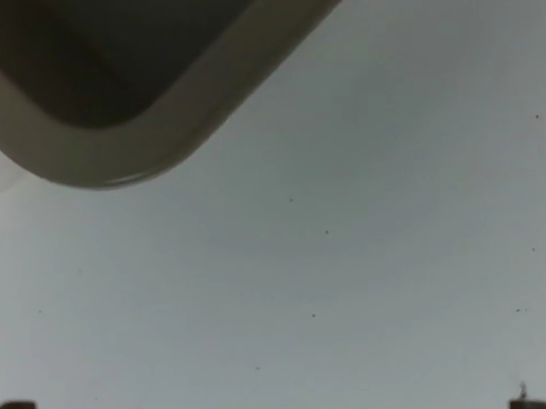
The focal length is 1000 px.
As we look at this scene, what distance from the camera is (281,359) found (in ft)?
1.028

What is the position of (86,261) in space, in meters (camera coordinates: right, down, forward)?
(-0.060, 0.019, 0.322)

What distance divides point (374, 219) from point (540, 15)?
0.274ft

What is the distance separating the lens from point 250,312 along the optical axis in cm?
31.6

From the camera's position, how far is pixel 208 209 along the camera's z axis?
1.055ft

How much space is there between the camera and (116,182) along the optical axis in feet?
0.772

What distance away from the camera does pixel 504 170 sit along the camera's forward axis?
1.035 ft

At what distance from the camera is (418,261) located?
12.36 inches

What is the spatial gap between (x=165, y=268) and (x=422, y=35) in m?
0.111

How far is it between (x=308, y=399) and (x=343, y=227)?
5.5cm

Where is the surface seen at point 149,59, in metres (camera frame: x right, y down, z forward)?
(-0.041, -0.048, 0.329)

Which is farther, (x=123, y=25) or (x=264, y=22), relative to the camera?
(x=123, y=25)

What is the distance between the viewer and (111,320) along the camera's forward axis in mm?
319

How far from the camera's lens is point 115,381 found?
31.7 centimetres

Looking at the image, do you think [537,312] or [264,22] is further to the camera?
[537,312]

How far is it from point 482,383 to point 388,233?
54mm

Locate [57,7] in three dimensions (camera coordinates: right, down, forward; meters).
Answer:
(-0.072, -0.066, 0.334)

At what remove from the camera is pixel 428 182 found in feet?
1.040

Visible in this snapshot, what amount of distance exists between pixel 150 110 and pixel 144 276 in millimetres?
98

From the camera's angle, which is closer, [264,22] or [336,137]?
[264,22]

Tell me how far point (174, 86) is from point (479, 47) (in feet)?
0.413
